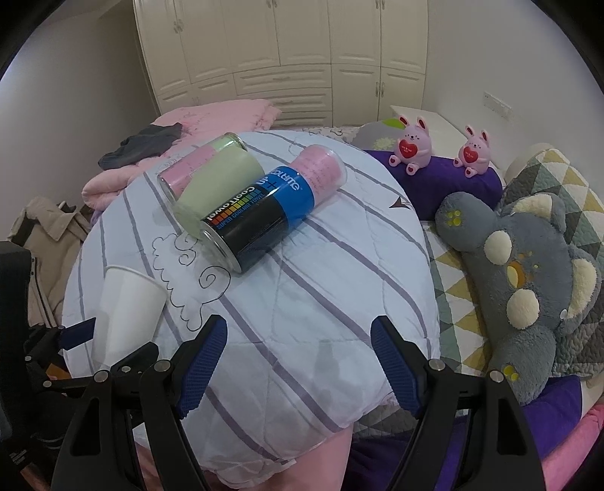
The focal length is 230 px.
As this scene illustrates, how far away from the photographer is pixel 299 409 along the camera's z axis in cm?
14.7

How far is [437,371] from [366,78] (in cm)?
201.7

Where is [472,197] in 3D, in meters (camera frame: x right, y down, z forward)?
(0.509, -0.178, 0.520)

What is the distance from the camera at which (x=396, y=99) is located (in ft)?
4.806

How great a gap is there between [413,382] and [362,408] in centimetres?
11.9

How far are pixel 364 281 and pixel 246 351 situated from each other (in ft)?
0.396

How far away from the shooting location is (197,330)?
191 mm

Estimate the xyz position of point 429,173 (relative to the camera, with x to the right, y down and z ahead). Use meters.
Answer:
(0.375, -0.243, 0.557)

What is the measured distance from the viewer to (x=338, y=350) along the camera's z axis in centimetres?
17.2

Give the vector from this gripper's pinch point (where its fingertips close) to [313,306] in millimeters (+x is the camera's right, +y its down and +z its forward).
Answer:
(12, 5, 67)

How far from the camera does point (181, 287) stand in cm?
22.2

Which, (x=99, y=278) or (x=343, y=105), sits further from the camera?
(x=343, y=105)

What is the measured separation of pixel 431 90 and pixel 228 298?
2.019m

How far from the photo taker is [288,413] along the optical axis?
0.476ft

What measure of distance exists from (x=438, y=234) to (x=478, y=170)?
0.258m

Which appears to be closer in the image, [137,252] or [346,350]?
[346,350]

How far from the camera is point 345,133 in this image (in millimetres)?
1337

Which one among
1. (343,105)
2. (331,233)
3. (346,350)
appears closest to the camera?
(346,350)

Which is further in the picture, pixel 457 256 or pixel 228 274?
pixel 457 256

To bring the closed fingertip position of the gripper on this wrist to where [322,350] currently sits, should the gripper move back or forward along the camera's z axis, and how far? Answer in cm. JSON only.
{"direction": "forward", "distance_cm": 4.3}

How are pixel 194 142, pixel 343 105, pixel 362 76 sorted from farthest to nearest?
pixel 343 105 → pixel 362 76 → pixel 194 142

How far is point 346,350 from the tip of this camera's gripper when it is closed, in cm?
6.7

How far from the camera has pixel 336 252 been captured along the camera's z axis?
232 millimetres

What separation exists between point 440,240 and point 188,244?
695 mm

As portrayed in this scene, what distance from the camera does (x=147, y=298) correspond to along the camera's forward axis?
0.170 meters

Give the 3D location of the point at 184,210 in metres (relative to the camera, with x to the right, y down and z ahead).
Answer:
(-0.117, -0.050, 0.218)

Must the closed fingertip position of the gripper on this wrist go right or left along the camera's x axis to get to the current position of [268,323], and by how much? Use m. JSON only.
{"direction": "left", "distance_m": 0.026}
